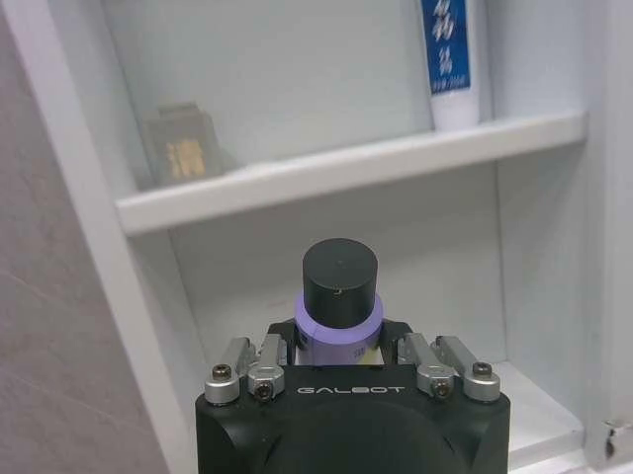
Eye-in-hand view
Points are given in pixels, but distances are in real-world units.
Straight-line distance, the spot at <485, 61> to the spot at <326, 68>: 12.0 cm.
Seen from the camera, the small bottle at pixel <339, 280> lies at a depth of 17.5 cm.
In the real scene, the small bottle at pixel <339, 280> and the spot at <354, 168> are separated by 6.6 cm, point to point.
The 3D distance between the spot at <423, 378> and the spot at <224, 212> comes to 12.5 cm.
Between the spot at <354, 168> and the spot at <485, 61>, the greater distance from the camera belongs to the spot at <485, 61>.
The depth of the spot at <469, 200> exceeds that of the spot at <326, 68> by 5.1 cm.
The spot at <423, 378> appears at a camera distance of 13.7 cm.
